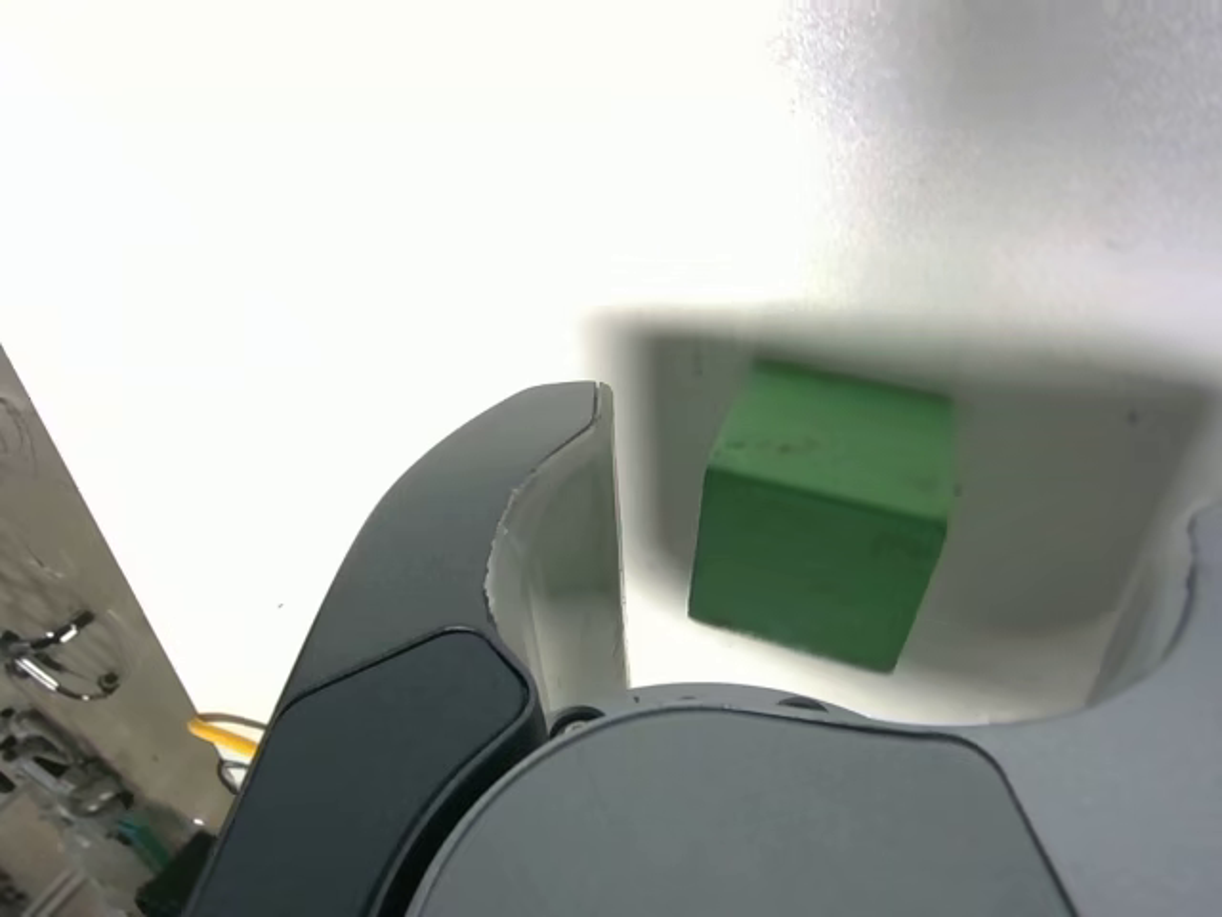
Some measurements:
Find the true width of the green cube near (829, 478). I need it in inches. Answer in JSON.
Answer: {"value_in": 1.6}
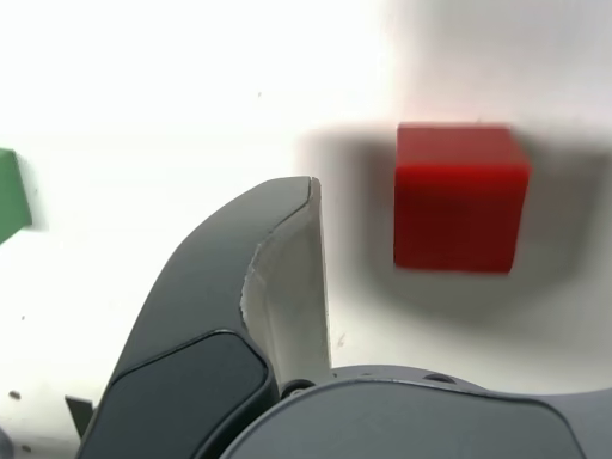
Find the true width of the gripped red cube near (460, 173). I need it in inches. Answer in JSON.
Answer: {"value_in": 1.6}
